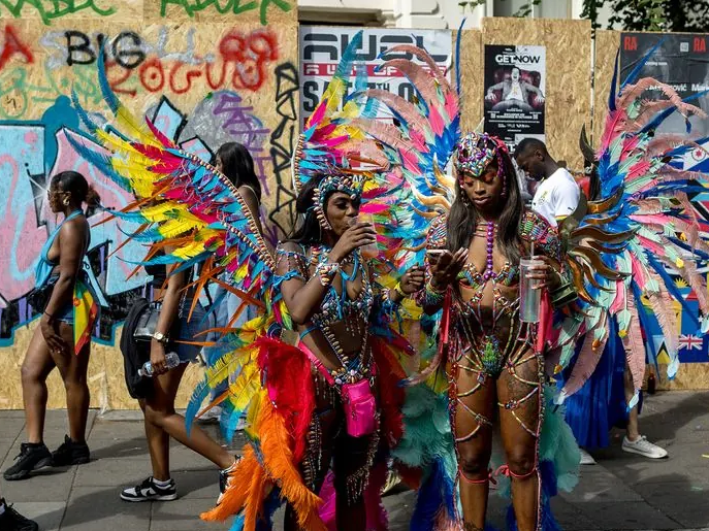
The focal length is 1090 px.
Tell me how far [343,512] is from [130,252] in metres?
4.19

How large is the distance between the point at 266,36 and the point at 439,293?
4.46 metres

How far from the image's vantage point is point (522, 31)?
8805 mm

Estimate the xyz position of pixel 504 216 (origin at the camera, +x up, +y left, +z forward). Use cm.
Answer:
(21, -64, 463)

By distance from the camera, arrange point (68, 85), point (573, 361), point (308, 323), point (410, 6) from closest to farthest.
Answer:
1. point (308, 323)
2. point (573, 361)
3. point (68, 85)
4. point (410, 6)

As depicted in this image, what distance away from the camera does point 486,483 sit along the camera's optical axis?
4.83m

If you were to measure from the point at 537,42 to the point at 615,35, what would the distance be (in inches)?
26.6

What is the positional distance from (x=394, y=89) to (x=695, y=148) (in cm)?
386

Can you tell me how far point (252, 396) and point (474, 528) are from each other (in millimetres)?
1164

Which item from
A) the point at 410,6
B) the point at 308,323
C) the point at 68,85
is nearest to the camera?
the point at 308,323

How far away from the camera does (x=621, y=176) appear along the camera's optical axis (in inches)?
194

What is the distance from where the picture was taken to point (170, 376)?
612 cm

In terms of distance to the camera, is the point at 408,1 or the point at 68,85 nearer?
the point at 68,85

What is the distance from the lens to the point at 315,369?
4.63 meters

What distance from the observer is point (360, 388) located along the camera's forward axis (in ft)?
15.4

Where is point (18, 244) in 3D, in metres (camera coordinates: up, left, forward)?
(0.16, 2.56, 8.42)

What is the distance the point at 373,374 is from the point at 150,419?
6.25 feet

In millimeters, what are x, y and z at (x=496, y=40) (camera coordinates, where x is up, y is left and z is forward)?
(1806, -1146, 8786)

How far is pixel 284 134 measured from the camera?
8.56 m

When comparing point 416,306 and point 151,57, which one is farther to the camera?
point 151,57

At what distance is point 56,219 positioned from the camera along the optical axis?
27.4 feet

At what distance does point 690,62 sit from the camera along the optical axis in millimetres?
9037

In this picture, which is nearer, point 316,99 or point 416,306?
point 416,306
